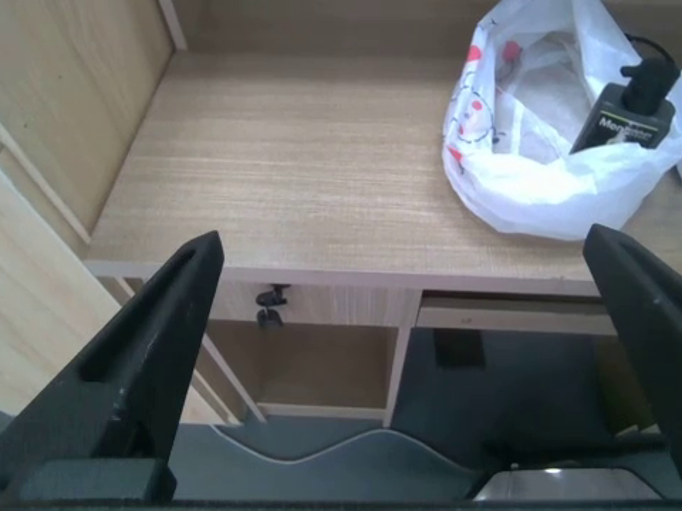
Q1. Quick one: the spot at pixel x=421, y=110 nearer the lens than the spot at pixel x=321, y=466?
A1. Yes

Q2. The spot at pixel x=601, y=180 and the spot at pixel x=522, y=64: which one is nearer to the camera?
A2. The spot at pixel x=601, y=180

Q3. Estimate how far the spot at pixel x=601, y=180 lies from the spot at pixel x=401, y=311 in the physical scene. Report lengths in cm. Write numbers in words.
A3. Twenty-four centimetres

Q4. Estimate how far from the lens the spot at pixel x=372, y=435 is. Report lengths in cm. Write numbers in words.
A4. One hundred four centimetres

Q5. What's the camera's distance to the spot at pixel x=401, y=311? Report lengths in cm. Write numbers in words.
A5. Fifty-two centimetres

